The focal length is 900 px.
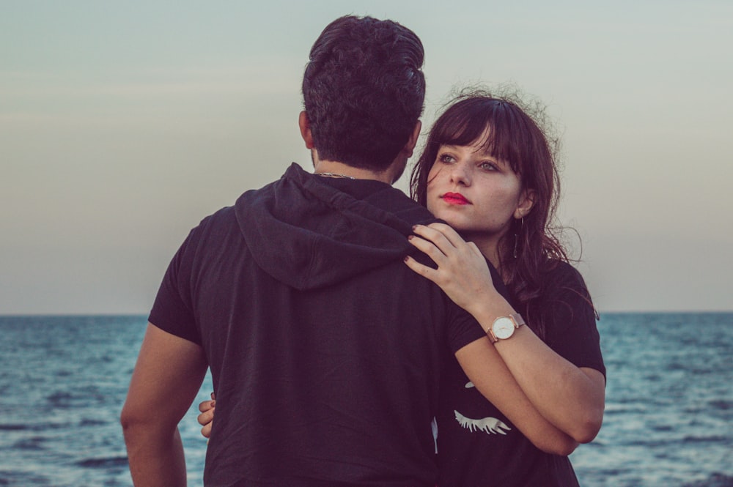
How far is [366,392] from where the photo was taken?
2.14 meters

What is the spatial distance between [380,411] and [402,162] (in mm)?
654

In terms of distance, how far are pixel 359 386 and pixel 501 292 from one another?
49cm

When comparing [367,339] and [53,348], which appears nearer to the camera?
[367,339]

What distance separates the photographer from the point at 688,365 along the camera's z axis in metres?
37.4

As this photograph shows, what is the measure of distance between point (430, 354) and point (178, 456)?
39.7 inches

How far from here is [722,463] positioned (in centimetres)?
1480

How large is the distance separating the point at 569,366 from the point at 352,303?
0.61 meters

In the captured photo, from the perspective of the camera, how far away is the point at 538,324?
2.70 meters

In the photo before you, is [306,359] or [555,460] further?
[555,460]

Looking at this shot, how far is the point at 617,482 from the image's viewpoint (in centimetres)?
1341

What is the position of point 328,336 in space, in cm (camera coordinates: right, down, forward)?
(-9, 22, 217)

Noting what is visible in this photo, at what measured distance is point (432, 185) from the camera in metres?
2.95

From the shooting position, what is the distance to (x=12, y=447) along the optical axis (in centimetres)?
1725

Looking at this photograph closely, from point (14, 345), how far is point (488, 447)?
5338 centimetres

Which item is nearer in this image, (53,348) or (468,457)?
(468,457)

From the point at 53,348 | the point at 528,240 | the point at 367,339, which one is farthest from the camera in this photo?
the point at 53,348

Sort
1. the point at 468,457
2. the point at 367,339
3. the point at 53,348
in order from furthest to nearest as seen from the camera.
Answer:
the point at 53,348 > the point at 468,457 > the point at 367,339

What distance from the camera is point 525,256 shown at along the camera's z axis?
9.68 ft

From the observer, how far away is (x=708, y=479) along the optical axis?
13.5 meters

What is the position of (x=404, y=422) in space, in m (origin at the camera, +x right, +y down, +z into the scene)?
(0.09, 0.43, 2.16)

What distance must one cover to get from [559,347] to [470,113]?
842 millimetres

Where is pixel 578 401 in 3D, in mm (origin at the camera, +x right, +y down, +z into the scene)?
(540, 403, 2287)
